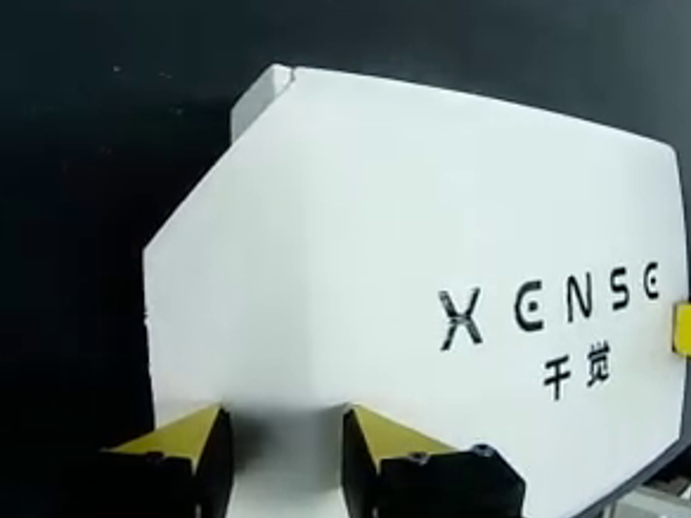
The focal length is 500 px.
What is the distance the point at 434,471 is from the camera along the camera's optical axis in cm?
8.5

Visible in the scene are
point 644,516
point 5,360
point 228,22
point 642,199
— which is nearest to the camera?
point 5,360

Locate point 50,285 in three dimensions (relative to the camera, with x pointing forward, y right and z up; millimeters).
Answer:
(118, -78, -8)

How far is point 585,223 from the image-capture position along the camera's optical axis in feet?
0.522

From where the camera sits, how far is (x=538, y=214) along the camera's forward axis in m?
0.146

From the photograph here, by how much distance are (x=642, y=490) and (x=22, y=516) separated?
5.394 ft

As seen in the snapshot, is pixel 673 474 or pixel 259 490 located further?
pixel 673 474

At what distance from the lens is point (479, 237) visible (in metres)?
0.134

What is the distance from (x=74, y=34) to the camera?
12.0cm

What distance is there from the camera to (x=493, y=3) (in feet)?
0.647

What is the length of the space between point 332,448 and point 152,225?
3.02 inches

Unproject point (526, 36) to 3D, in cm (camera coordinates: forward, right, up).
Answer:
(20.6, 8.7, 10.1)

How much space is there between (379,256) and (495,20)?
14.3cm

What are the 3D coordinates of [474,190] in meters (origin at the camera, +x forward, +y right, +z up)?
(0.133, 0.035, 0.018)

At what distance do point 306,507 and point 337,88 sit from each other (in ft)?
0.344

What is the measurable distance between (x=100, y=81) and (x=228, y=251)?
2.62 inches

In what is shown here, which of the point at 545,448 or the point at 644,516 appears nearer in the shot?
the point at 545,448

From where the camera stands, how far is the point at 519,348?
143 mm

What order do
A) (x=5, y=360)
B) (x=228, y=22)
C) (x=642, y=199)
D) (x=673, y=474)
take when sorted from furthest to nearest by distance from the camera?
(x=673, y=474) > (x=642, y=199) > (x=228, y=22) > (x=5, y=360)

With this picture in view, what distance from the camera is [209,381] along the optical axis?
112mm

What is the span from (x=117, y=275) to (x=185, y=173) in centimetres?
3.5

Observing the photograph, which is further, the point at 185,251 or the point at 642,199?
the point at 642,199

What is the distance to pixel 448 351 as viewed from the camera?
130mm
